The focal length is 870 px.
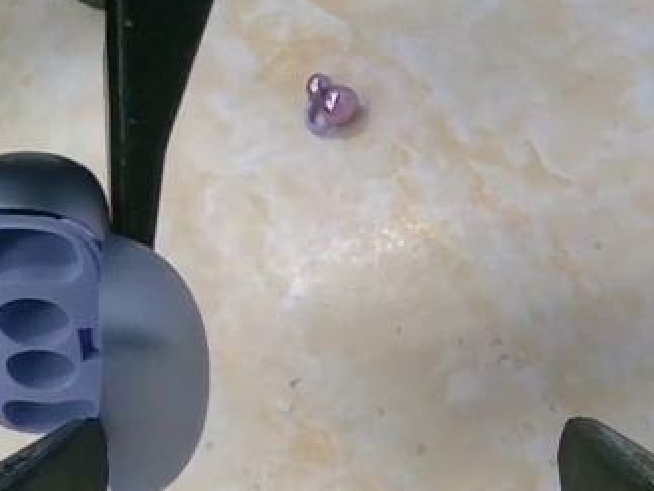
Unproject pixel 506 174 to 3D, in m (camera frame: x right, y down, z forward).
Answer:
(0.079, -0.031, 0.384)

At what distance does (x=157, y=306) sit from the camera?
145 millimetres

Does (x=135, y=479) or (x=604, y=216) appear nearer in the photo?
(x=135, y=479)

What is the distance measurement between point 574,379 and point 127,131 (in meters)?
0.24

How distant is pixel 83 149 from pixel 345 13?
149 millimetres

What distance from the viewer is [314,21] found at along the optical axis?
1.462ft

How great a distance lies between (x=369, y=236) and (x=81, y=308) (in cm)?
24.3

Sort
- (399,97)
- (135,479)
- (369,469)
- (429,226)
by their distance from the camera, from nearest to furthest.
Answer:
1. (135,479)
2. (369,469)
3. (429,226)
4. (399,97)

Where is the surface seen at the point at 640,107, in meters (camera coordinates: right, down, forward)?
(0.137, -0.059, 0.379)

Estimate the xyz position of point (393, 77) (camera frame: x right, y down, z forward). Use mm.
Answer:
(32, -79, 420)

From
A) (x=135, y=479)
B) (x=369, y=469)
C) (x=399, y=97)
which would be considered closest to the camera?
(x=135, y=479)

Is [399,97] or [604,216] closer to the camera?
[604,216]

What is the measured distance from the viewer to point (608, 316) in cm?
34.6

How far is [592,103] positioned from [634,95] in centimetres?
1.8

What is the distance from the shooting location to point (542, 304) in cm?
35.5

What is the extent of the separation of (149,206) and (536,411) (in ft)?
0.73

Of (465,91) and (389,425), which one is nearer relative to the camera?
(389,425)

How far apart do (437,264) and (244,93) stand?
0.450 ft

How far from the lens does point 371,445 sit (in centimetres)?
35.2

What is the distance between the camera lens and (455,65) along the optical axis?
41.3 cm

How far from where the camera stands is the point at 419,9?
0.43 metres

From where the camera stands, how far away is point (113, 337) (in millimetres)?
143

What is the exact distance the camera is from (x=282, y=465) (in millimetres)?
358
